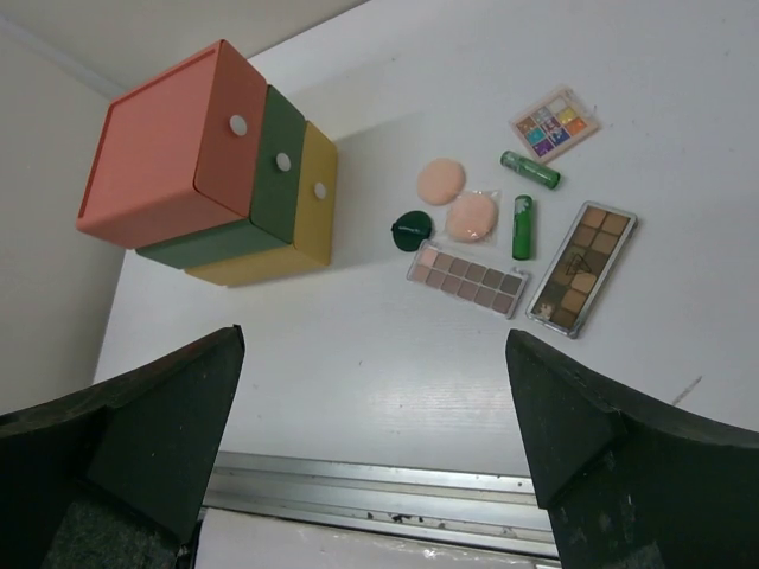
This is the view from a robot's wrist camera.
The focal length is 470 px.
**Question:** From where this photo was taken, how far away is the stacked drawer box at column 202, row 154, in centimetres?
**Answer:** Approximately 44.3 cm

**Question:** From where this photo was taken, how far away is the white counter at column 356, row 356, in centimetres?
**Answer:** Approximately 54.6 cm

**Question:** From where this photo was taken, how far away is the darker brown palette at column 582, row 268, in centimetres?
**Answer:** Approximately 44.3 cm

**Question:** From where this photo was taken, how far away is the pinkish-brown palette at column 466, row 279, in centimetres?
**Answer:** Approximately 50.2 cm

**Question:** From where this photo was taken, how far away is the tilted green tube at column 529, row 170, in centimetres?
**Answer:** Approximately 49.3 cm

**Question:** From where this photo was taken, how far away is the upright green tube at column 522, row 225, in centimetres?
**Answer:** Approximately 48.6 cm

